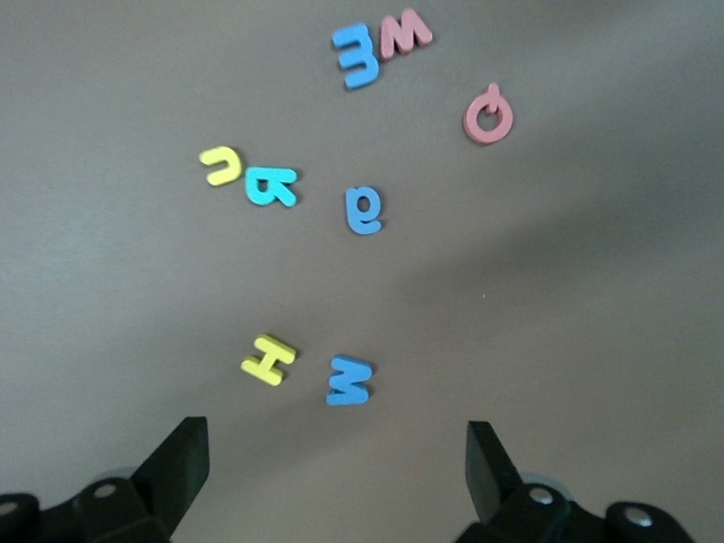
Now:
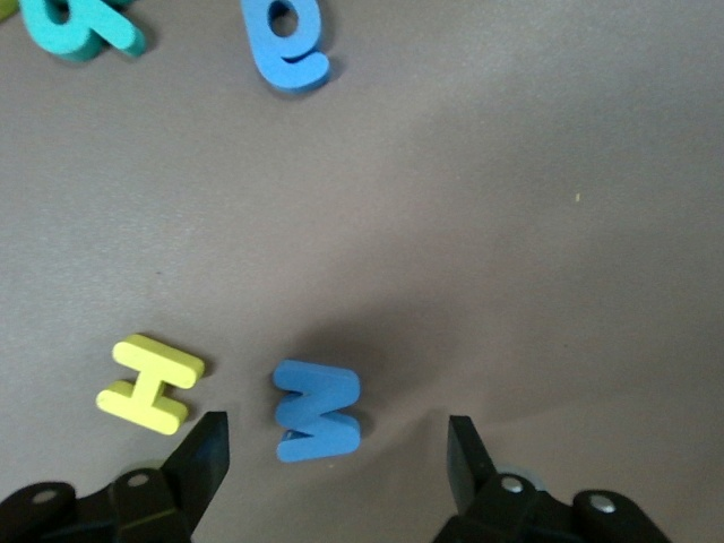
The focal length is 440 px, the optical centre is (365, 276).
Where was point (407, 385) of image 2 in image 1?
[394, 373]
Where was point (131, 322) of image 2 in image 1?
[263, 328]
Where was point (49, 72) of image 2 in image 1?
[247, 207]
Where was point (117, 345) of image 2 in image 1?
[257, 339]
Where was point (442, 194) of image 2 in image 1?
[423, 286]
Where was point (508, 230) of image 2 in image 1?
[451, 306]
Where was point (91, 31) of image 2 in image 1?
[275, 196]
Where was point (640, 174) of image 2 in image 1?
[513, 289]
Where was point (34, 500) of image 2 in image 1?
on the gripper
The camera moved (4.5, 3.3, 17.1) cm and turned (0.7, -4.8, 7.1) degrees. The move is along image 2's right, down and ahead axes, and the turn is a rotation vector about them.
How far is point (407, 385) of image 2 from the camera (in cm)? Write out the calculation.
Match in image 1: (394, 373)
Lens distortion: small
With the camera's turn undone = (394, 373) rotated by (-0.7, 4.8, -7.1) degrees = (444, 373)
Parallax in x = 444 - 407 = 37 px
Pixels from centre = 444 - 365 = 79 px
Depth = (focal length * move right - pixels from centre * move ahead) / parallax = (440 * 4.5 - 79 * 17.1) / 37 = (1980 - 1350.9) / 37 = 629.1 / 37 = 17.0 cm
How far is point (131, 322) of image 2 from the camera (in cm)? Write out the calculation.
Match in image 1: (263, 328)
Lens distortion: small
With the camera's turn undone = (263, 328) rotated by (-0.7, 4.8, -7.1) degrees = (308, 342)
Parallax in x = 308 - 131 = 177 px
Pixels from centre = 308 - 365 = -57 px
Depth = (focal length * move right - pixels from centre * move ahead) / parallax = (440 * 4.5 - (-57) * 17.1) / 177 = (1980 - (-974.7)) / 177 = 2954.7 / 177 = 16.7 cm
